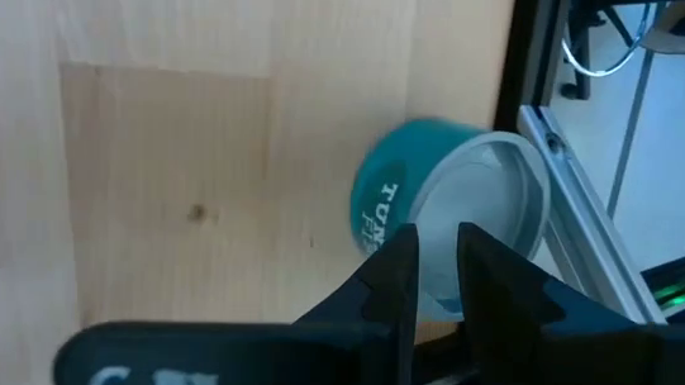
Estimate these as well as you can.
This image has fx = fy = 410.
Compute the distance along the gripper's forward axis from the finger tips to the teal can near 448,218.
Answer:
Approximately 28 millimeters
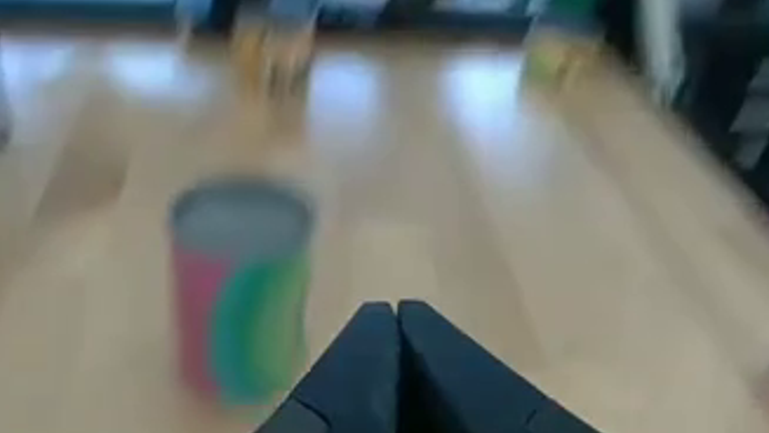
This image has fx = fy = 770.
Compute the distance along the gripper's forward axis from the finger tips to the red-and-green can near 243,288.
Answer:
Approximately 184 millimeters
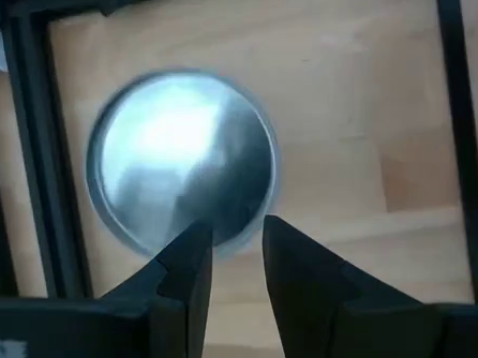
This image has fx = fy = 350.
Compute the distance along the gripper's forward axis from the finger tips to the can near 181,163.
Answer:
Approximately 92 millimeters
